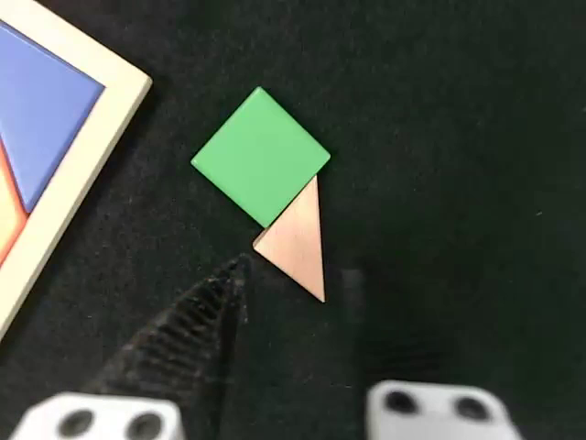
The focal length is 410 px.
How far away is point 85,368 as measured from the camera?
0.155 m

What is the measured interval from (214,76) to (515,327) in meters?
0.167

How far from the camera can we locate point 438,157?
0.168 metres

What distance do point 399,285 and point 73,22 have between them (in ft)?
0.505

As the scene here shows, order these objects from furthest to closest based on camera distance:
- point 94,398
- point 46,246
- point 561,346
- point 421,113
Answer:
1. point 561,346
2. point 421,113
3. point 46,246
4. point 94,398

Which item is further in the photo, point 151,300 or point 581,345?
point 581,345

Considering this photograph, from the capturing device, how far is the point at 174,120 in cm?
14.8

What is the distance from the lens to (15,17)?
5.14 inches

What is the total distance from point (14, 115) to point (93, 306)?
7.0 centimetres

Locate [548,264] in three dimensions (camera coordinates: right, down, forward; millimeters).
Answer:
(116, 23, 186)

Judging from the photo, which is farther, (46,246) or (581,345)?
(581,345)

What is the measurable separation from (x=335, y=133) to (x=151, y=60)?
70 millimetres

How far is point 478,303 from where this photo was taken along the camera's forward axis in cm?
18.2

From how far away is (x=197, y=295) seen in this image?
0.359 ft

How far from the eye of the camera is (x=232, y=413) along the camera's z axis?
0.552 feet

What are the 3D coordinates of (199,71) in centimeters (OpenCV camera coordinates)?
(-3.1, -5.0, 14.7)

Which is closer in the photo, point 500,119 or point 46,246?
point 46,246

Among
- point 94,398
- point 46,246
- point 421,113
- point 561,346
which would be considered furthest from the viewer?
point 561,346

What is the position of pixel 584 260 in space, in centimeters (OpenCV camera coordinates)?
(13.5, 2.1, 18.9)

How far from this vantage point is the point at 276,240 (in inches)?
5.95

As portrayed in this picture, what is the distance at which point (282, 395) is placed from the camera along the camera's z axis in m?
0.171

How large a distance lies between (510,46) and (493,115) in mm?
28

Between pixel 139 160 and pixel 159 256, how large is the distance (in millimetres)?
35
